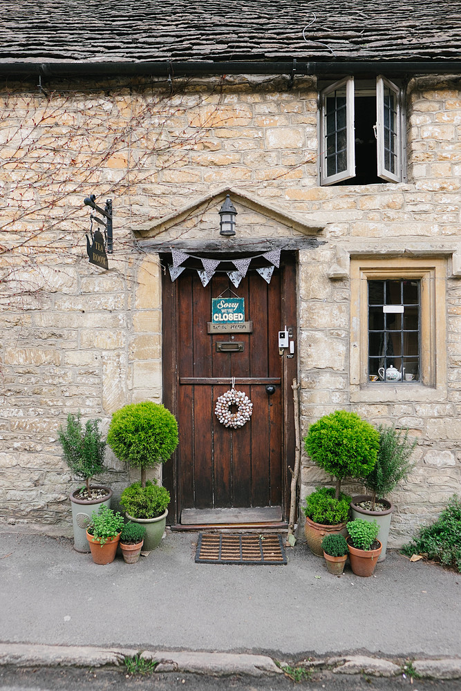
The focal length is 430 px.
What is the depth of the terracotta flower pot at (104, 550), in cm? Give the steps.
Edge pixels: (87, 529), (111, 562)
Physical size ≈ 36.1 cm
Size in pixels = √((111 - 87)² + (562 - 529)²) = 41 px
Depth = focal length · physical size / size in pixels = 430 · 36.1 / 41 = 378.6 cm
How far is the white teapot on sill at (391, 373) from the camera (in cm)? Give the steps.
Edge pixels: (378, 373), (401, 373)
Physical size ≈ 24.5 cm
Size in pixels = 401 - 378 = 23 px
Depth = focal length · physical size / size in pixels = 430 · 24.5 / 23 = 458.0 cm
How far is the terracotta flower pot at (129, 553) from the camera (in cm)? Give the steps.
Edge pixels: (119, 543), (143, 543)
Physical size ≈ 21.4 cm
Size in pixels = 143 - 119 = 24 px
Depth = focal length · physical size / size in pixels = 430 · 21.4 / 24 = 383.4 cm
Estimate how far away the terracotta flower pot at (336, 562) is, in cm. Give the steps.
Edge pixels: (324, 551), (341, 574)
Physical size ≈ 24.1 cm
Size in pixels = √((341 - 324)² + (574 - 551)²) = 29 px
Depth = focal length · physical size / size in pixels = 430 · 24.1 / 29 = 357.3 cm
